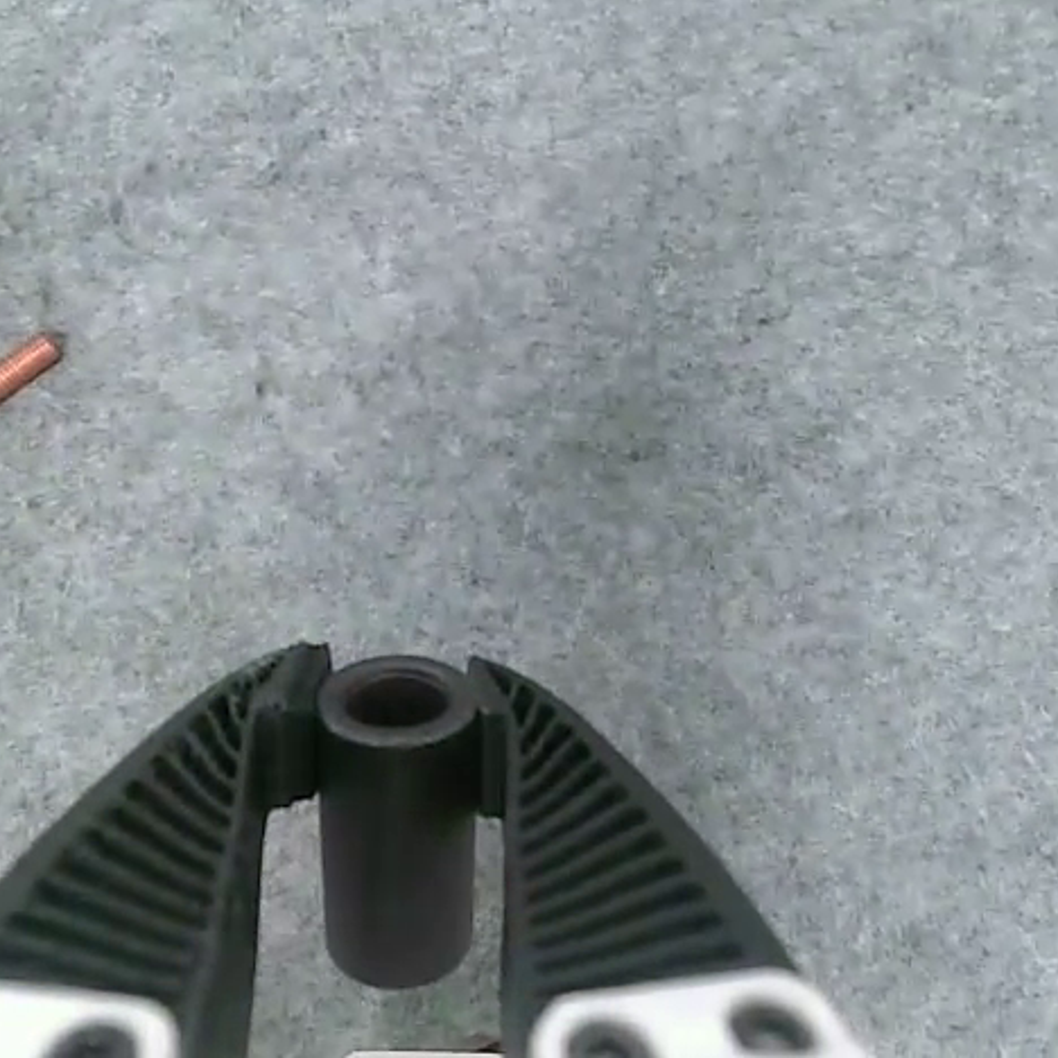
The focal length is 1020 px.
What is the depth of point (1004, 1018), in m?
0.253
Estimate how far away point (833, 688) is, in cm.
27.2
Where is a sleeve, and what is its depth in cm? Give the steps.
Pixel: (396, 857)
Edges: (402, 656), (402, 986)
Apparent span = 986 − 656 = 330 px
Real span ≈ 4.3 cm
Distance = focal length × real span ÷ apparent span = 1020 × 4.3 ÷ 330 = 13.3 cm
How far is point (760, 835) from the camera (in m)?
0.264
